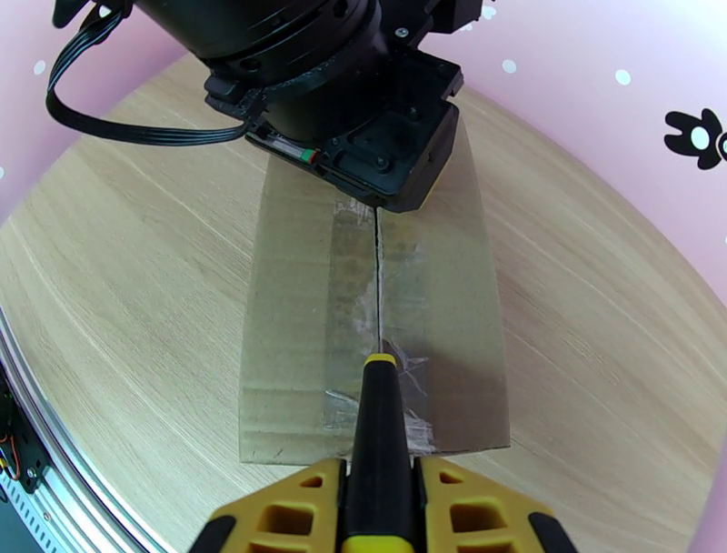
From the look of it, the point at (x=403, y=507) is 6.4cm from the camera.
The estimated depth of the point at (x=124, y=455) from the camera is 27.0cm.
The estimated distance from the point at (x=504, y=124) to the point at (x=81, y=290) is 60.3cm.
Going straight from the point at (x=355, y=17) to the point at (x=403, y=507) covers 12.4cm.
The distance between the lens and the point at (x=355, y=17) is 9.0cm.
Between the point at (x=81, y=290) and the point at (x=504, y=124), the lens is nearest to the point at (x=81, y=290).
In camera coordinates, the point at (x=640, y=21) has a depth of 28.1cm.
The distance separating the point at (x=124, y=455) and the point at (x=640, y=21) is roughly 75.1cm.
